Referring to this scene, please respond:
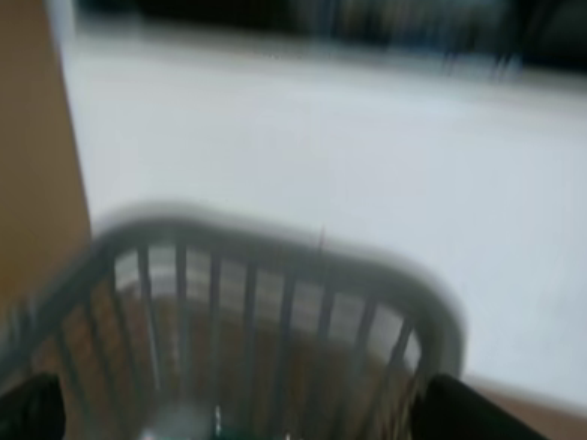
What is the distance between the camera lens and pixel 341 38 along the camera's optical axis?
1.662 feet

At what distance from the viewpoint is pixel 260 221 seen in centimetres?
62.8

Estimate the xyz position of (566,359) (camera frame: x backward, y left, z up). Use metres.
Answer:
(-0.611, -0.320, -0.166)

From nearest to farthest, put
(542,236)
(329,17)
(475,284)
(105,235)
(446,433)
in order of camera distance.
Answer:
(446,433), (105,235), (329,17), (542,236), (475,284)

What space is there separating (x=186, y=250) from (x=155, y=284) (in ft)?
0.170

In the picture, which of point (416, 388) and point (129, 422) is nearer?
point (416, 388)

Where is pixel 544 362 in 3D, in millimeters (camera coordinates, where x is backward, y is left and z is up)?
(-622, -301, -173)

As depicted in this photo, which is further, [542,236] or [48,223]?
[48,223]

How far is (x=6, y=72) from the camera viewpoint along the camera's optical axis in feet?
1.637

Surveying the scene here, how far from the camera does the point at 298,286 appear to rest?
1.392ft

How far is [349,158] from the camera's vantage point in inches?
21.90

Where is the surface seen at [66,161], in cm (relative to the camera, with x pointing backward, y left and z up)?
(-62.0, 30.2, 7.8)

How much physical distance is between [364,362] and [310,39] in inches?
12.82

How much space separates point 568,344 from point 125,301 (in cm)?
50.5

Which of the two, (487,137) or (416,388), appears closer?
(416,388)

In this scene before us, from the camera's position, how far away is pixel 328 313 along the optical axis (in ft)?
1.400

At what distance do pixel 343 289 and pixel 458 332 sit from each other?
3.76 inches

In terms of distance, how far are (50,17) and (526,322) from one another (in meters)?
0.663

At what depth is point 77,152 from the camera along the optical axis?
63.8cm

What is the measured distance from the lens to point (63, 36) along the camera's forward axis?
22.35 inches

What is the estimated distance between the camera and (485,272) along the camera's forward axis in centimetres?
58.2

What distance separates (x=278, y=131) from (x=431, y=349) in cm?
30.1

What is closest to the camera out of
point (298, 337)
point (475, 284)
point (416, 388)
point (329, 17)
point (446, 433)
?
point (446, 433)
